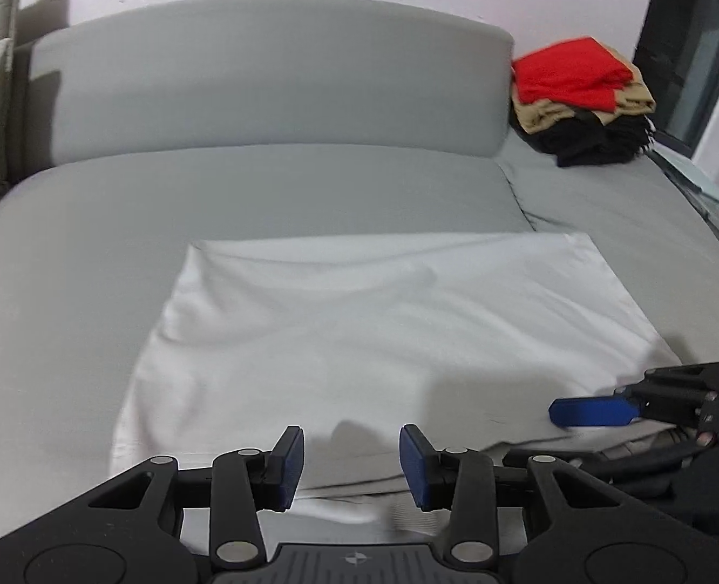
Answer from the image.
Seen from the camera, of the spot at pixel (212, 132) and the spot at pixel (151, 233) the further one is the spot at pixel (212, 132).
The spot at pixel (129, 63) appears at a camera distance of 520mm.
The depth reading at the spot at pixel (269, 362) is 272mm.
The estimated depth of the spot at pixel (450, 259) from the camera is 394mm.
